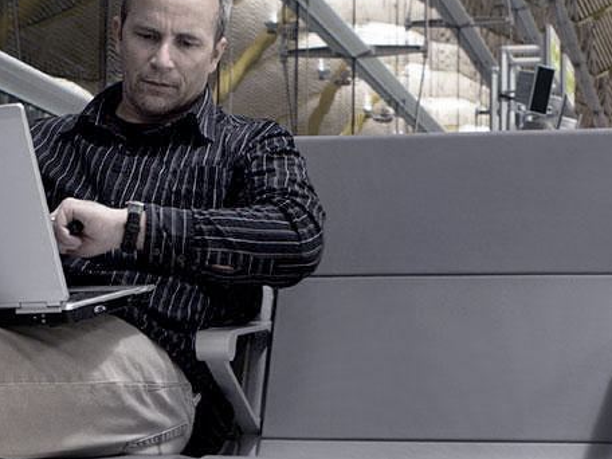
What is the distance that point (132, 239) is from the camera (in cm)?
255

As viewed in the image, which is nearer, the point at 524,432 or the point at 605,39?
the point at 524,432

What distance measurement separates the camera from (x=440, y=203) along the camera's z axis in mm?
3104

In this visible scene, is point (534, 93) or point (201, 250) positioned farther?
point (534, 93)

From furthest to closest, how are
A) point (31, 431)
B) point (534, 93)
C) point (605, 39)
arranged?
point (605, 39)
point (534, 93)
point (31, 431)

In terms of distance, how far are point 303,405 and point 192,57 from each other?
2.34 feet

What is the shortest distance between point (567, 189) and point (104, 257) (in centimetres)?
90

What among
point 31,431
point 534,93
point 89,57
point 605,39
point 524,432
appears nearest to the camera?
point 31,431

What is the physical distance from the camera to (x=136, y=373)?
261 centimetres

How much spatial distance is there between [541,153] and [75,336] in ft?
3.35

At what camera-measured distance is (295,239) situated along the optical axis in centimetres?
269

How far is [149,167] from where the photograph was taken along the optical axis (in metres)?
2.91

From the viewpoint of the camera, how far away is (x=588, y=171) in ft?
9.94

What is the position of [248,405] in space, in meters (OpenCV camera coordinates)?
(-0.11, 0.33, 2.96)

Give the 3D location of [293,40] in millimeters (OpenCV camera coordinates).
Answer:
(-99, -1429, 12002)

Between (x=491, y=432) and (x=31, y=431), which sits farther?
(x=491, y=432)

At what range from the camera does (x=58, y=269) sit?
2337mm

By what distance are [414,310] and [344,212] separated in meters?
0.25

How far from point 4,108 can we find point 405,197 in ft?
3.60

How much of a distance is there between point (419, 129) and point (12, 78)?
9002 mm

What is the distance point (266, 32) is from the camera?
36.8ft

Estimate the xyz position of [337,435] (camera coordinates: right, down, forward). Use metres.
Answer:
(0.06, 0.40, 3.04)

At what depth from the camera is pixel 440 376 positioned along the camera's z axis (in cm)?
302
